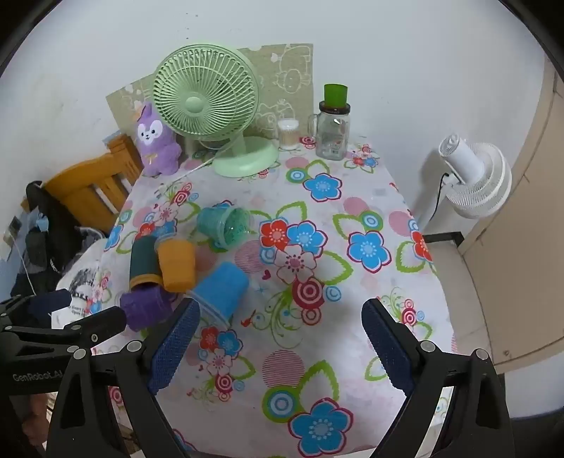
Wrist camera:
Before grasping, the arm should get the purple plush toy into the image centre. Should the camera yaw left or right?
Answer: left
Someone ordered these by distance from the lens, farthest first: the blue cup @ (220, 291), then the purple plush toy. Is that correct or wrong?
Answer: wrong
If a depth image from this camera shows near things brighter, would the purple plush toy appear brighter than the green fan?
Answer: no
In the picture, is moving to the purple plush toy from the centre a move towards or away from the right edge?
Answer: away from
